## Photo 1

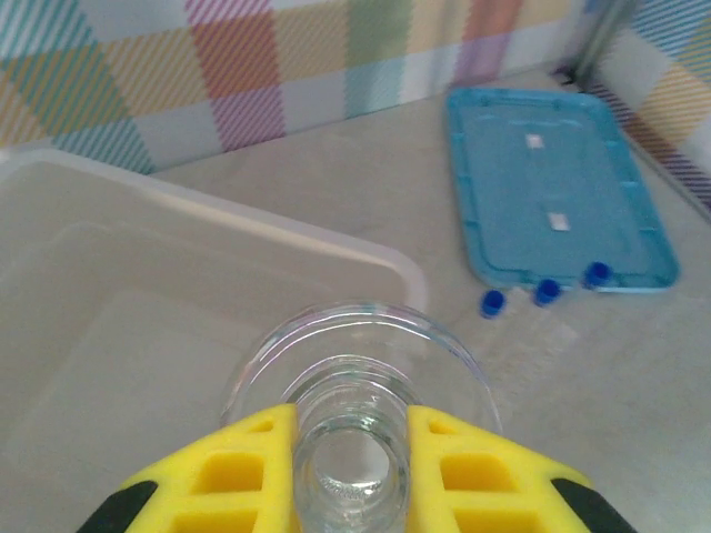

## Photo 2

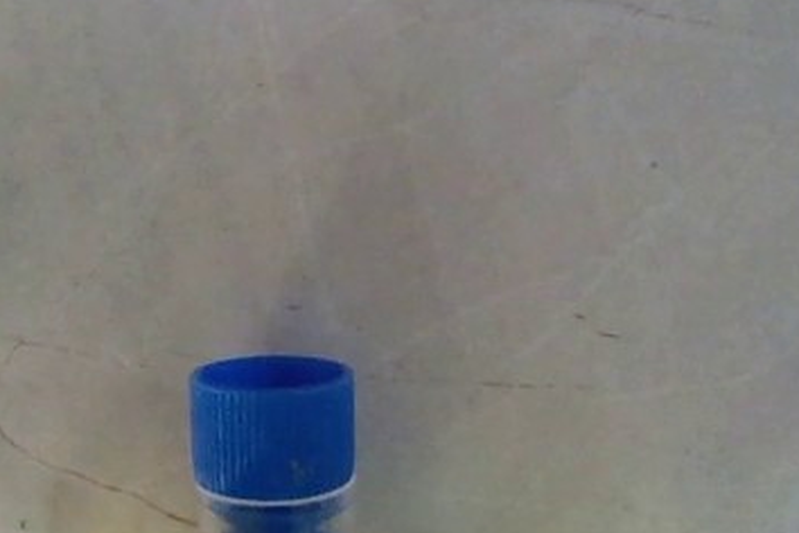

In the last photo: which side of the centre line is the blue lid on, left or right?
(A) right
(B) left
(B) left
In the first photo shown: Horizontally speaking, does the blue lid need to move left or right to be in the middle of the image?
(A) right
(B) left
(B) left
